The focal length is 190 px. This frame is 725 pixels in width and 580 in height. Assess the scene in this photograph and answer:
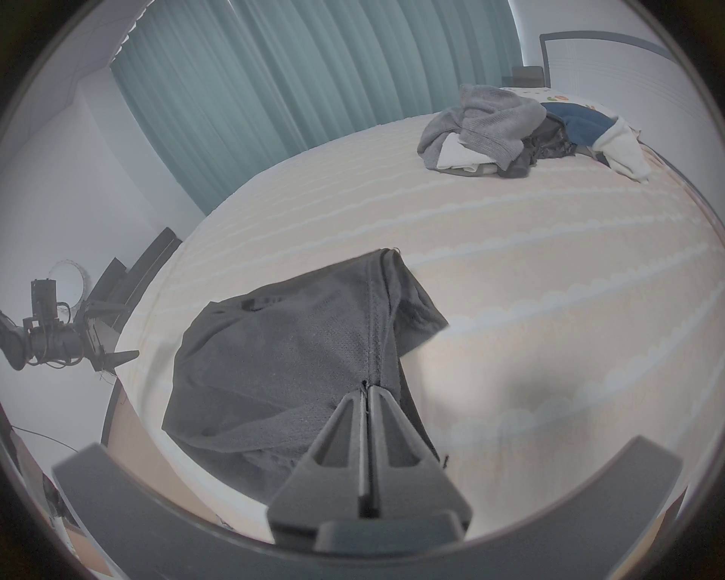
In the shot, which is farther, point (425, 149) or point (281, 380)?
point (425, 149)

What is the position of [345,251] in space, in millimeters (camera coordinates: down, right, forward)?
(-48, -21, 236)

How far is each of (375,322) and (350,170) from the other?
44.8 cm

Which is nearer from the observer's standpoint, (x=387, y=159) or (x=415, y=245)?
(x=415, y=245)

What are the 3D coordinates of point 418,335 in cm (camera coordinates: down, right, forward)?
(3.3, 4.1, 13.8)

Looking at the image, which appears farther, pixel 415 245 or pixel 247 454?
pixel 415 245

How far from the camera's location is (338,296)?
0.528 ft

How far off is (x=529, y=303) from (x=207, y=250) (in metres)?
0.701

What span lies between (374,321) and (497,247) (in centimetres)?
14.2

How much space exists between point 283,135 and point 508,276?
5.966ft

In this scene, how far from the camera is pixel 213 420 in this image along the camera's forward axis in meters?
0.134

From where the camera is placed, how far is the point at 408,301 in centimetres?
14.1

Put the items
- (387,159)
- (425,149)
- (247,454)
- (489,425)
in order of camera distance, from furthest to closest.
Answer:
(387,159) → (425,149) → (247,454) → (489,425)

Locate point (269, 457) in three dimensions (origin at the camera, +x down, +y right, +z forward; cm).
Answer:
(12.6, -7.0, 11.1)

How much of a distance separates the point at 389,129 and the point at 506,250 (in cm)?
87.4

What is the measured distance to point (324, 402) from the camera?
0.123 m

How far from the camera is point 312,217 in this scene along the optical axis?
0.330m

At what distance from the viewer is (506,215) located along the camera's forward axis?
0.185m

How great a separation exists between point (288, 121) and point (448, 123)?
4.954 ft

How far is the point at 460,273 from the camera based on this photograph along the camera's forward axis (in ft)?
0.536

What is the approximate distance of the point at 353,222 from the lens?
0.272 meters

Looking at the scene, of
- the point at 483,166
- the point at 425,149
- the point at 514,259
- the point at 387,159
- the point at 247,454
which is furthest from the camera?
the point at 387,159

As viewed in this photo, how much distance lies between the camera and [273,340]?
16.0 centimetres
